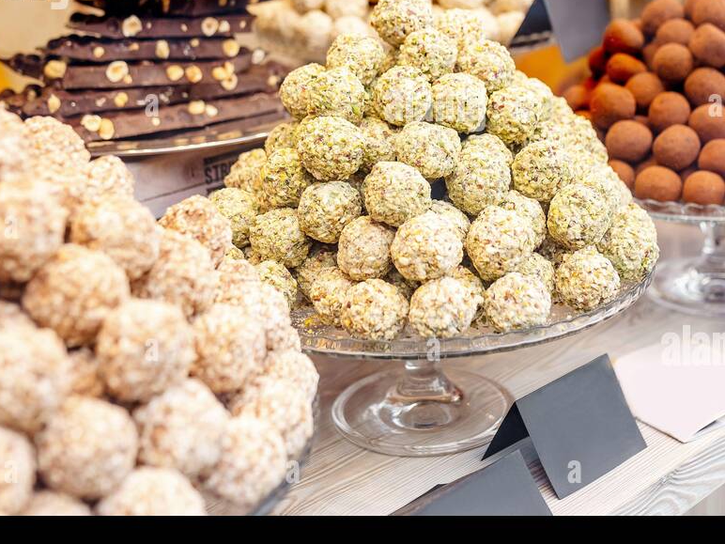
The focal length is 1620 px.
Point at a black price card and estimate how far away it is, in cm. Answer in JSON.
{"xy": [574, 426], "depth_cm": 87.1}
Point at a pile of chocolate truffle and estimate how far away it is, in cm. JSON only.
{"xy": [434, 189], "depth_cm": 88.4}
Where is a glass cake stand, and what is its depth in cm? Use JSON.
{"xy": [433, 388], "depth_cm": 95.2}
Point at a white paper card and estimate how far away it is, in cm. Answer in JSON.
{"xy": [696, 389], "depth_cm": 96.8}
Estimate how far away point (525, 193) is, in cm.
87.4
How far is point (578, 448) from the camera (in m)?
0.869
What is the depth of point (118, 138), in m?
1.014
